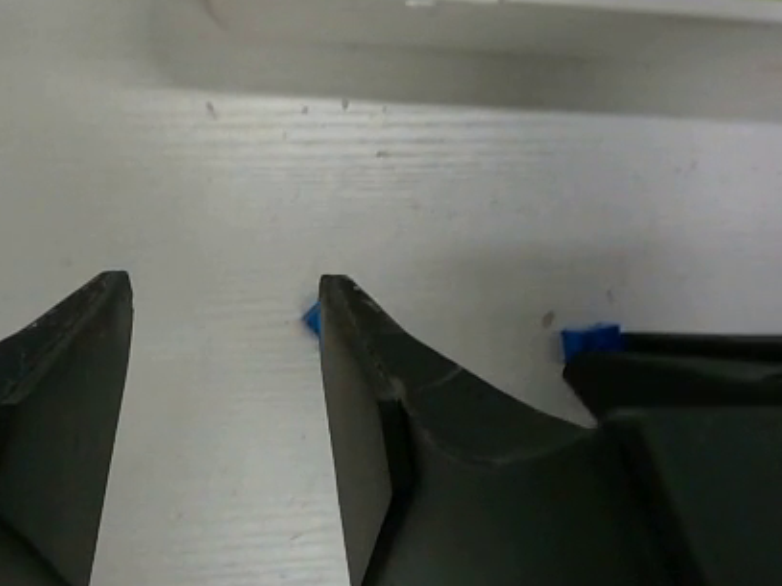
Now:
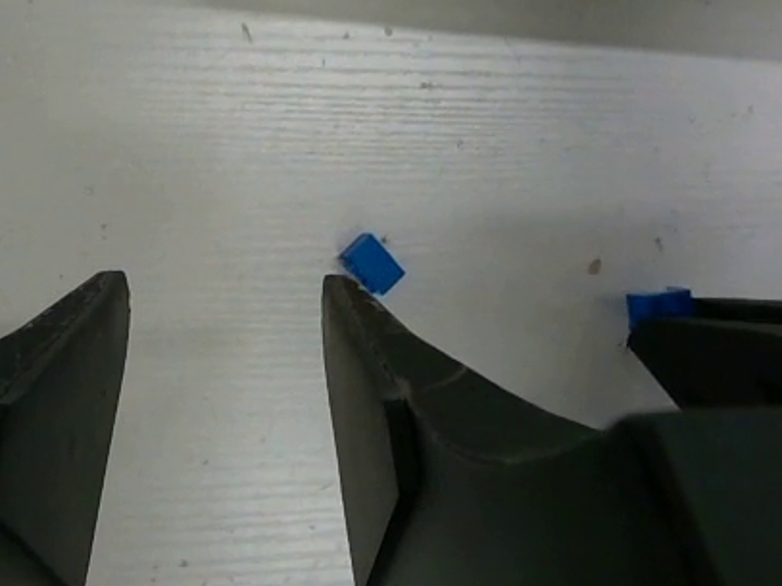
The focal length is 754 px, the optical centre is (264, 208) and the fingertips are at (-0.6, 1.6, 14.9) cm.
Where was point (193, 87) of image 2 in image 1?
[162, 163]
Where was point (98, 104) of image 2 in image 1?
[74, 182]
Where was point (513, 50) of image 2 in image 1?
[465, 118]
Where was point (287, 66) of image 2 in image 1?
[250, 140]
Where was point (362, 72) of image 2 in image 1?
[320, 143]
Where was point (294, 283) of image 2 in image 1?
[261, 343]
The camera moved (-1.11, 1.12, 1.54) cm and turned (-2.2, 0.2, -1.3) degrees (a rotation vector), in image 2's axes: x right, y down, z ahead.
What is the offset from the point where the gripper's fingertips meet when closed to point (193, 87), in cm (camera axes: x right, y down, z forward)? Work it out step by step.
Same point in image 1: (162, 163)
Lens distortion: small
With the camera's turn undone = (162, 163) rotated by (2.2, -0.2, 1.3) degrees = (160, 131)
Disparity in y = 131 − 87 = 44 px
Pixels from centre = 131 − 208 = -77 px
Depth = (focal length × move down − pixels from centre × move ahead) ÷ disparity = (754 × 1.12 − (-77) × 1.54) ÷ 44 = (844.48 − (-118.58)) ÷ 44 = 963.06 ÷ 44 = 21.9 cm
Right of the camera = (x − centre x) × depth ÷ focal length = (193 − 264) × 21.9 ÷ 754 = -2.1 cm
Down from the camera = (y − centre y) × depth ÷ focal length = (87 − 208) × 21.9 ÷ 754 = -3.5 cm
From the fingertips = (right, down, depth) − fingertips = (-2.1, -3.5, 21.9) − (-0.6, 1.6, 14.9) = (-1.5, -5.1, 7.0) cm
Would the fingertips close on that exact spot? no
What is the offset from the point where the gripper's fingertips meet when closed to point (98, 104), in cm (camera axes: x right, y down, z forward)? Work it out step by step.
Same point in image 1: (74, 182)
Lens distortion: small
With the camera's turn undone = (74, 182) rotated by (2.2, -0.2, 1.3) degrees = (72, 149)
Disparity in y = 149 − 104 = 45 px
Pixels from centre = 149 − 208 = -59 px
Depth = (focal length × move down − pixels from centre × move ahead) ÷ disparity = (754 × 1.12 − (-59) × 1.54) ÷ 45 = (844.48 − (-90.86)) ÷ 45 = 935.34 ÷ 45 = 20.8 cm
Right of the camera = (x − centre x) × depth ÷ focal length = (98 − 264) × 20.8 ÷ 754 = -4.6 cm
Down from the camera = (y − centre y) × depth ÷ focal length = (104 − 208) × 20.8 ÷ 754 = -2.9 cm
From the fingertips = (right, down, depth) − fingertips = (-4.6, -2.9, 20.8) − (-0.6, 1.6, 14.9) = (-4.0, -4.5, 5.9) cm
Would the fingertips close on that exact spot? no
